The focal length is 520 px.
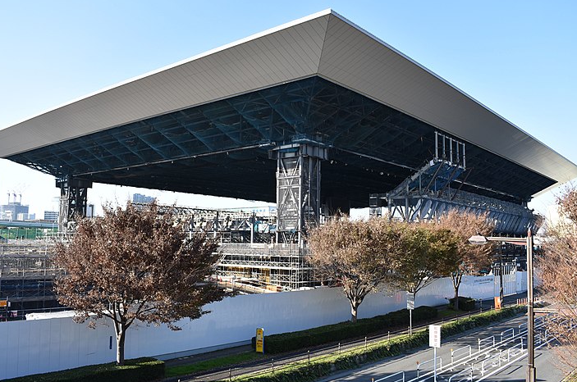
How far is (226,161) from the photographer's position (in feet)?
212

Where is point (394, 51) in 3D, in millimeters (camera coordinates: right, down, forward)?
(9187, -12148, 44942)

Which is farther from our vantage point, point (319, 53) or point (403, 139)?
point (403, 139)

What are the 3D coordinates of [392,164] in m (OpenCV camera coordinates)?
(13.34, -3.42, 66.39)

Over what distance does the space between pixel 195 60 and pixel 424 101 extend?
80.5ft

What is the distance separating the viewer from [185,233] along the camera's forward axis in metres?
23.3

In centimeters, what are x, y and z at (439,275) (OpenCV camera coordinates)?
(1201, 669, 4135)

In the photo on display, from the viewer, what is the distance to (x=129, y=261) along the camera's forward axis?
69.9 ft

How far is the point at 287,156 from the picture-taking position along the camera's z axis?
5229 centimetres

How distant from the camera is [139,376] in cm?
2157

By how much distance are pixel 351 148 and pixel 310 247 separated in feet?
73.3

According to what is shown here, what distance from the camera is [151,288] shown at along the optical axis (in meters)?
20.7

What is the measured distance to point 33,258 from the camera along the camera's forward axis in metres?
43.9

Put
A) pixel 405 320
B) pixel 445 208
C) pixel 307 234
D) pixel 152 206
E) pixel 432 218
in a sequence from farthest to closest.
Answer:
pixel 445 208
pixel 432 218
pixel 307 234
pixel 405 320
pixel 152 206

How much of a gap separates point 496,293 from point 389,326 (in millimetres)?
32321

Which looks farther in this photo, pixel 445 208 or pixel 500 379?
pixel 445 208

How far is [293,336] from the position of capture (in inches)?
1148

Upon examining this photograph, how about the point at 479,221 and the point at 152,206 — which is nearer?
the point at 152,206

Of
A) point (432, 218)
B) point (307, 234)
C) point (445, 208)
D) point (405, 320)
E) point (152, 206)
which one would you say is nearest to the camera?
point (152, 206)

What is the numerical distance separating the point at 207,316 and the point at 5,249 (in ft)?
117

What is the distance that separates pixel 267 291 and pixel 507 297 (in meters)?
35.0

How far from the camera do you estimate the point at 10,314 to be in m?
38.9

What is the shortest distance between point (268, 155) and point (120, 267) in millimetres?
34498
